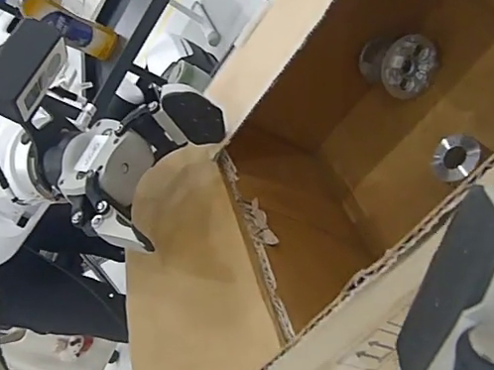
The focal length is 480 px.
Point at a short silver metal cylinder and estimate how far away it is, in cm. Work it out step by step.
Location: (459, 153)
Edge pixels: (441, 180), (470, 136)
Apparent span = sqrt((470 - 441)**2 + (180 - 136)**2) = 53 px
Actual span ~ 4.1 cm
Distance = focal length * actual span / apparent span = 480 * 4.1 / 53 = 37.1 cm
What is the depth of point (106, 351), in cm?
131.5
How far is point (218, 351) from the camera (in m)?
0.30
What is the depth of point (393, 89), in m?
0.45
